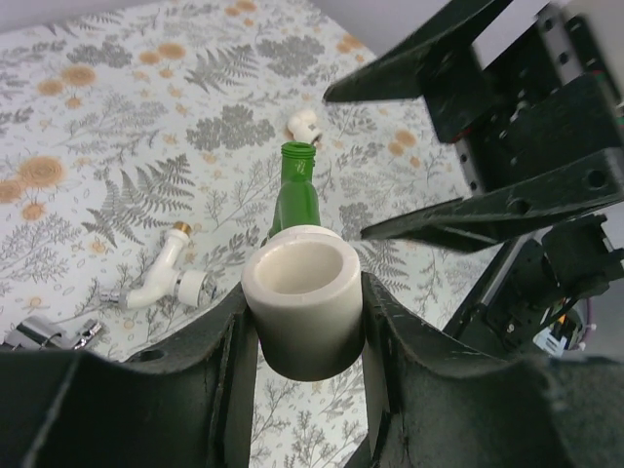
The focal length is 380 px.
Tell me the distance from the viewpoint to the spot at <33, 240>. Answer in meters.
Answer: About 0.399 m
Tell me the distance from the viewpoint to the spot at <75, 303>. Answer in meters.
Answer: About 0.380 m
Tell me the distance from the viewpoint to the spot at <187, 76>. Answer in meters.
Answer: About 0.588 m
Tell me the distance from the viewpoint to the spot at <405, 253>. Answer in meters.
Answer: About 0.536 m
